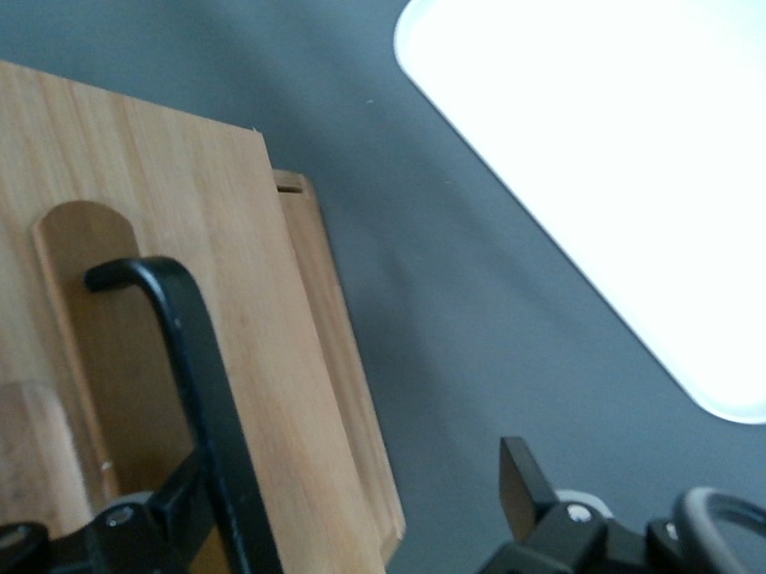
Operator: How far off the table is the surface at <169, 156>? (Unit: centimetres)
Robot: 22.7
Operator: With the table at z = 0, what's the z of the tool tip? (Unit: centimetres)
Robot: 23.2
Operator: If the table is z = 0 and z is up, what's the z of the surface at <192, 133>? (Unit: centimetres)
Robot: 21.1
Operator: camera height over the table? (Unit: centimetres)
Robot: 36.2
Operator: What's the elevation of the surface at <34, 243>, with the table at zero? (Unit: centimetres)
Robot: 28.3
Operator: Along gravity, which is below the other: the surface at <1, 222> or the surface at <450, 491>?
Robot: surface at <450, 491>
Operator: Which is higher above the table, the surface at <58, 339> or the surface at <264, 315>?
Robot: surface at <58, 339>
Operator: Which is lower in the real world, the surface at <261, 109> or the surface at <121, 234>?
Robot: surface at <261, 109>
